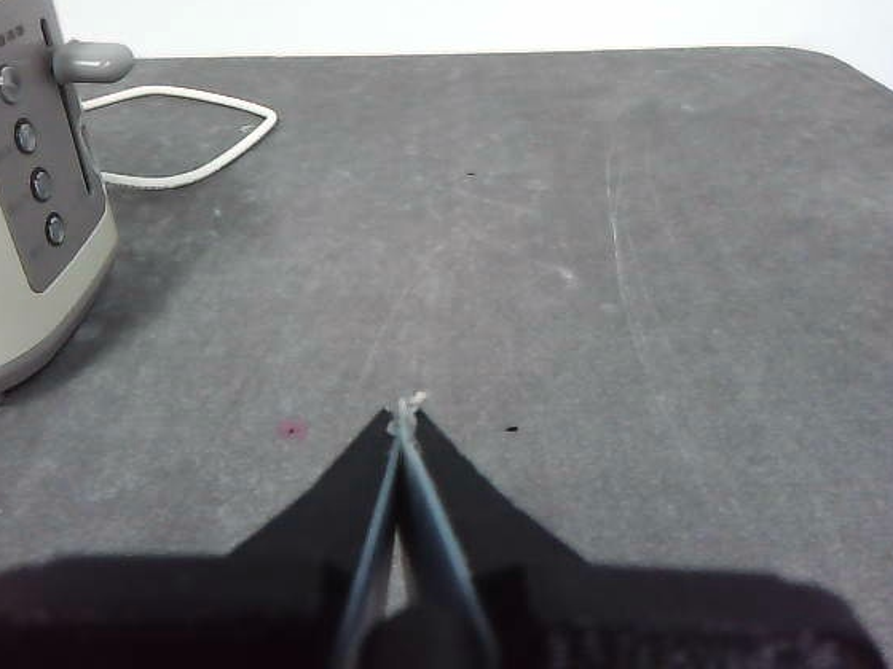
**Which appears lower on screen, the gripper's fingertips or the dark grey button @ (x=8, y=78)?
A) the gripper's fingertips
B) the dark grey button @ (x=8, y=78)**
A

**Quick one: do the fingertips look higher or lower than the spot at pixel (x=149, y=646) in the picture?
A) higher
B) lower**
A

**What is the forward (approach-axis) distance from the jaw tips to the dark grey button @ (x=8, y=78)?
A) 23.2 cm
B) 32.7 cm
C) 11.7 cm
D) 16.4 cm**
D

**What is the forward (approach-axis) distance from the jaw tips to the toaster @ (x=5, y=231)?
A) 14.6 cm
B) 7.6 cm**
A

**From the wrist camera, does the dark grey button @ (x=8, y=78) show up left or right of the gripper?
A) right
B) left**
B

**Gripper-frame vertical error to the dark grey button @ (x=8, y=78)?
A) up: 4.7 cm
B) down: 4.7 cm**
A

